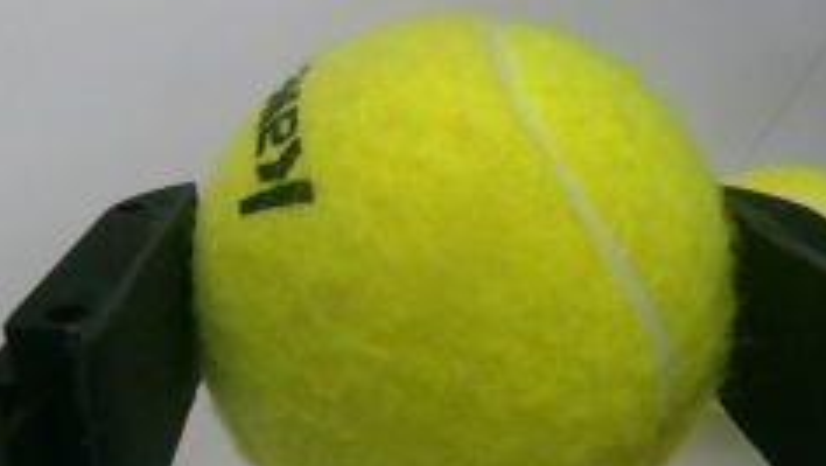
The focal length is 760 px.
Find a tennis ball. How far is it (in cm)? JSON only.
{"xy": [467, 257], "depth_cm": 7.7}
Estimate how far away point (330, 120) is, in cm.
8.4
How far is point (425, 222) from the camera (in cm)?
7.8
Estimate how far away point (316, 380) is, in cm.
8.4
